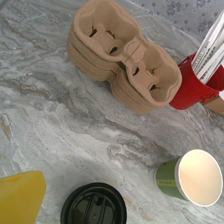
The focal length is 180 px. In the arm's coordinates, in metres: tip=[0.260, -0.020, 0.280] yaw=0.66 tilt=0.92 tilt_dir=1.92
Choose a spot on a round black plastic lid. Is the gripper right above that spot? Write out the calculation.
Round black plastic lid: at (93, 210)
Spot straight below the gripper: (83, 187)
Error right in the image ~ 0.020 m
Error up in the image ~ -0.032 m
Image right, in the arm's axes = (cos(yaw), sin(yaw)) = (cos(0.66), sin(0.66)) = (0.790, 0.613)
Image up, in the arm's axes = (-sin(yaw), cos(yaw)) = (-0.613, 0.790)
Move = error right * image right + error up * image up = 0.020 * (0.790, 0.613) + (-0.032) * (-0.613, 0.790) = (0.035, -0.013) m
Target = tip + move = (0.260, -0.020) + (0.035, -0.013) = (0.295, -0.033) m
Distance to move = sqrt(0.035**2 + (-0.013)**2) = 0.037 m
Lined up (within 0.02 m)? 0.037 >= 0.02, so no
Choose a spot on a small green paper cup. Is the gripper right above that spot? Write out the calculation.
Small green paper cup: at (189, 179)
Spot straight below the gripper: (83, 187)
Error right in the image ~ 0.186 m
Error up in the image ~ 0.014 m
Image right, in the arm's axes = (cos(yaw), sin(yaw)) = (cos(0.66), sin(0.66)) = (0.790, 0.613)
Image up, in the arm's axes = (-sin(yaw), cos(yaw)) = (-0.613, 0.790)
Move = error right * image right + error up * image up = 0.186 * (0.790, 0.613) + 0.014 * (-0.613, 0.790) = (0.138, 0.125) m
Target = tip + move = (0.260, -0.020) + (0.138, 0.125) = (0.398, 0.105) m
Distance to move = sqrt(0.138**2 + 0.125**2) = 0.186 m
Lined up (within 0.02 m)? 0.186 >= 0.02, so no
